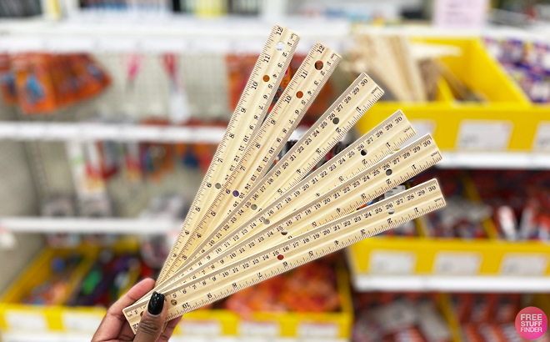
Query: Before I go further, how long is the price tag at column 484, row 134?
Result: 12.0cm.
